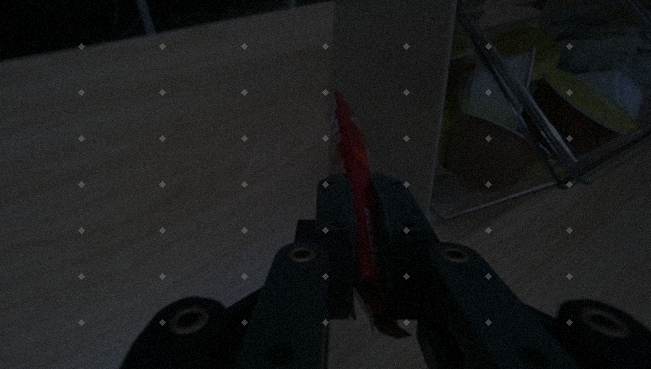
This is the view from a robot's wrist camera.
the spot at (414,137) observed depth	0.194m
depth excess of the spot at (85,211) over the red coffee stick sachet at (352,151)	0.080m
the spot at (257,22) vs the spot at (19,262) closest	the spot at (19,262)
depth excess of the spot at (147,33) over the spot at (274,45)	1.162m
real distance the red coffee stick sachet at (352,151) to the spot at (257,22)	0.351m
